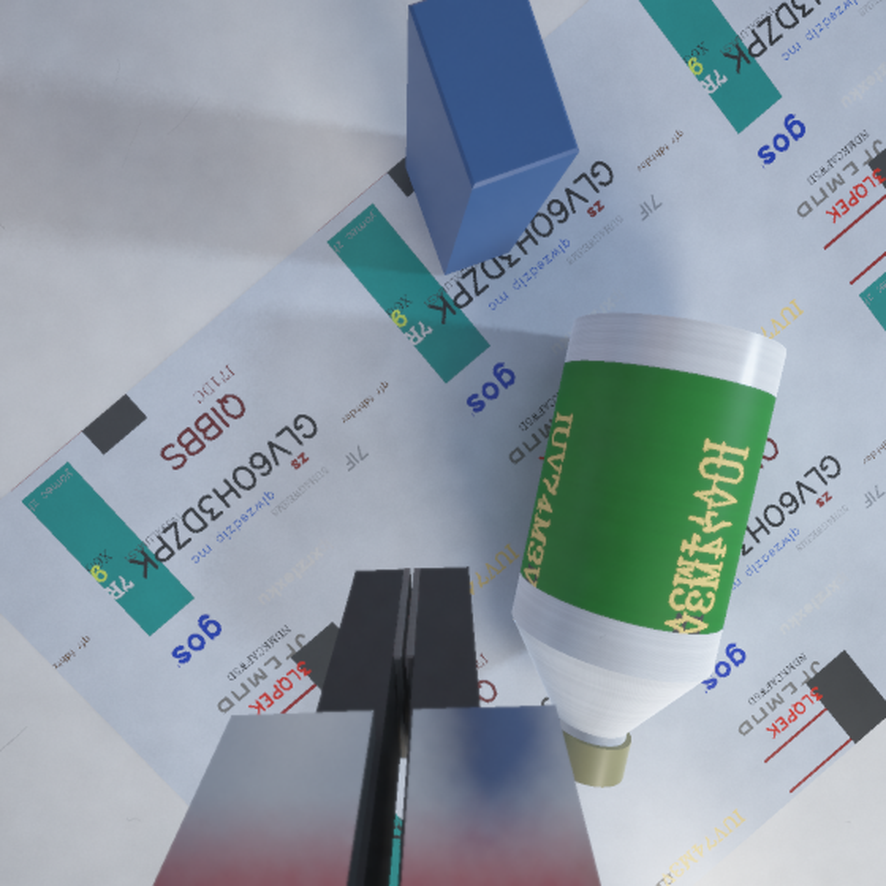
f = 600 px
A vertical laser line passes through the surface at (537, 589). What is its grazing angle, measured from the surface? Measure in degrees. Approximately 21 deg
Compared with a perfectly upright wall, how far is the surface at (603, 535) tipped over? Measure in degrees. Approximately 55 deg
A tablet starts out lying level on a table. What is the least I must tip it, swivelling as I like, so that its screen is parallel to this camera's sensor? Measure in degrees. Approximately 5 deg
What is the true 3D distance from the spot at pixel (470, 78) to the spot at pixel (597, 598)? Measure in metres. Approximately 0.142 meters
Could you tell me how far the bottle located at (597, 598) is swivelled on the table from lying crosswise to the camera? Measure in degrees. Approximately 78 deg
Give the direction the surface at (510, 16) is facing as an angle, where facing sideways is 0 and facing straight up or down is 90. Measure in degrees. Approximately 90 deg
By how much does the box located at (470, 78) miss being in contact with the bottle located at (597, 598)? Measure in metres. Approximately 0.034 meters
